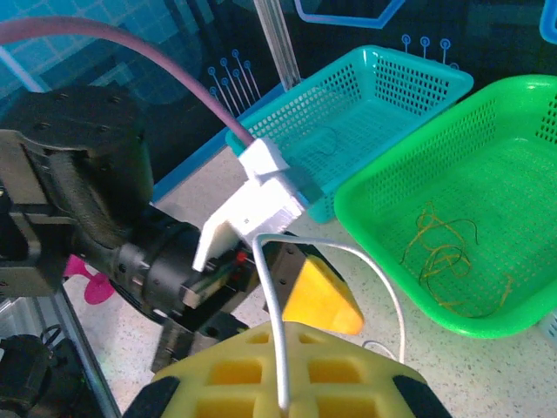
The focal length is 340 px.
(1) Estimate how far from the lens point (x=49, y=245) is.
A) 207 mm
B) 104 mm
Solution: A
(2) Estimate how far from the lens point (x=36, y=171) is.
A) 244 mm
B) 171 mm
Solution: B
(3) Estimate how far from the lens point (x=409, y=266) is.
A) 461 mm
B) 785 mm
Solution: A
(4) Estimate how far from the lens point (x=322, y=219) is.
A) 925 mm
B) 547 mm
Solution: B
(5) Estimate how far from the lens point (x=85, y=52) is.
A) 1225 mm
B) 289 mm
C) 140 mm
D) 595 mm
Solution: D
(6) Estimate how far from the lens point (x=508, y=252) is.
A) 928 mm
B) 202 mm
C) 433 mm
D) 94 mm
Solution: C
